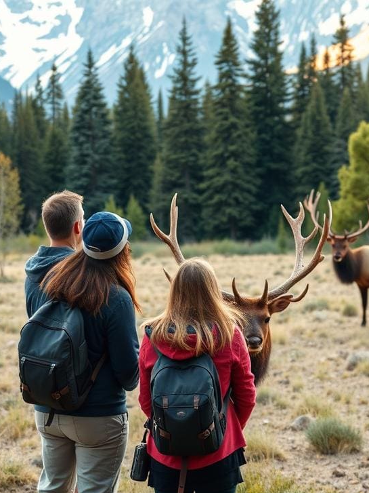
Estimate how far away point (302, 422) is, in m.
6.99
